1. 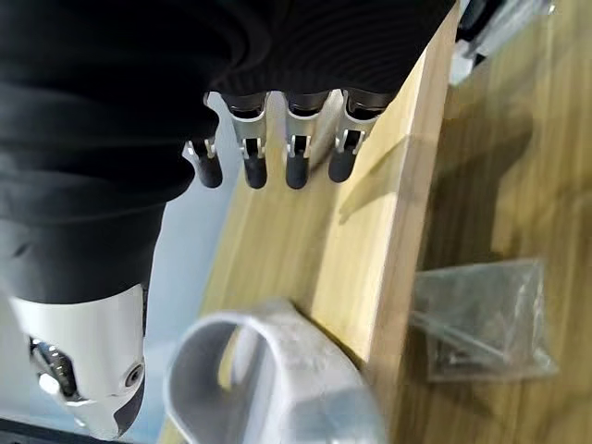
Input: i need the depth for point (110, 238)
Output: 2.4 inches
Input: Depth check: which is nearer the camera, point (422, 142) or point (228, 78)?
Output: Point (228, 78)
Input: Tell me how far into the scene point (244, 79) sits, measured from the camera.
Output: 2.8 inches
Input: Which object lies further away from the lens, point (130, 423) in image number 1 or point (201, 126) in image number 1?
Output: Point (130, 423) in image number 1
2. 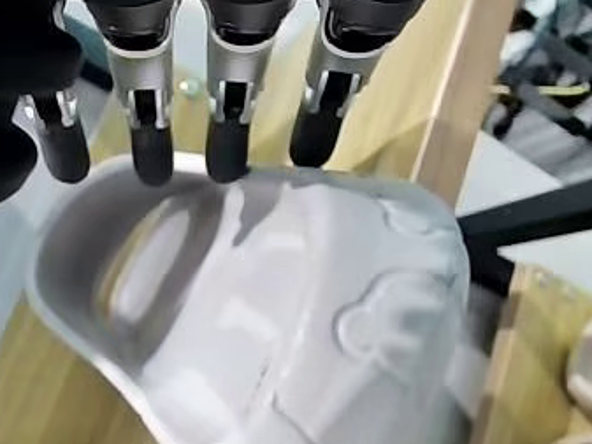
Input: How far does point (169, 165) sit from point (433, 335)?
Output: 3.7 inches
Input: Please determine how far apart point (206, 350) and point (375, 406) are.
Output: 2.0 inches
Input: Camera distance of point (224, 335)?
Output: 5.9 inches
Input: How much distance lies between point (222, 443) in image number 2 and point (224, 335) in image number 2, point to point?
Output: 1.2 inches
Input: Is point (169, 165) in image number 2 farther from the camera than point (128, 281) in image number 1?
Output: Yes
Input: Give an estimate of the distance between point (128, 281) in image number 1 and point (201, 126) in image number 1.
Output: 1.6 inches
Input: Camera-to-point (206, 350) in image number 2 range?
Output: 6.0 inches
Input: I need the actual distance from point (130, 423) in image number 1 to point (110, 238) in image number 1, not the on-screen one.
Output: 2.8 inches
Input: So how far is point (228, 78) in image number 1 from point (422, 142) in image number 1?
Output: 4.6 inches
